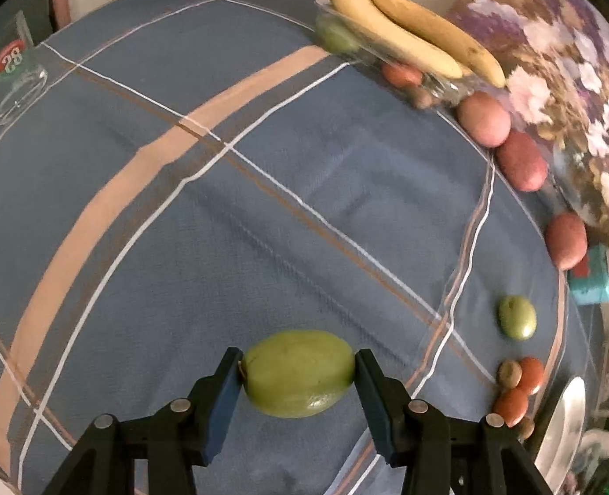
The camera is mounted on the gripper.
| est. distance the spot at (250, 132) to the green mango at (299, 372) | 6 inches. |
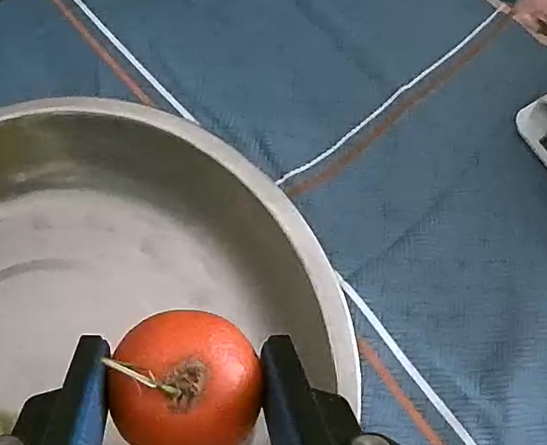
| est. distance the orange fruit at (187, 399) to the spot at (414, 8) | 10 inches. |
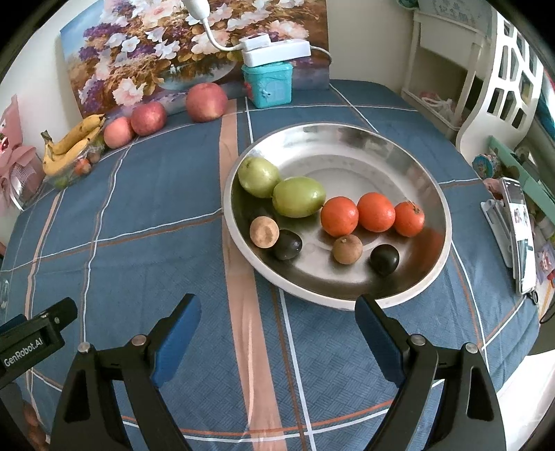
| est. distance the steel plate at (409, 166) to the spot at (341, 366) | 9 inches. |
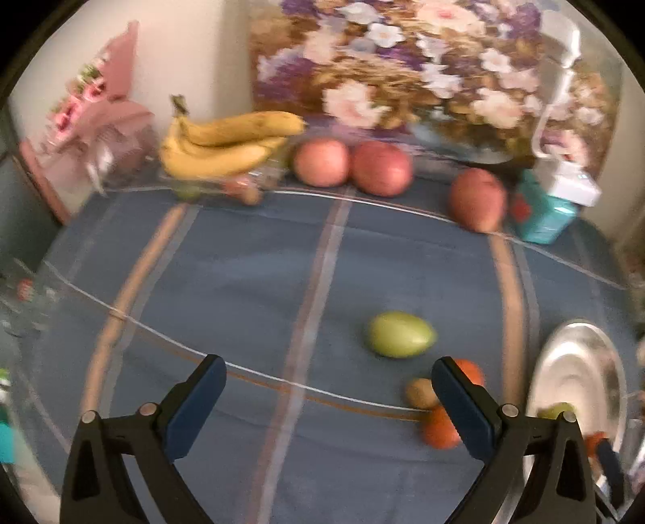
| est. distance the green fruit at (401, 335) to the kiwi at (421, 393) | 2 inches. |
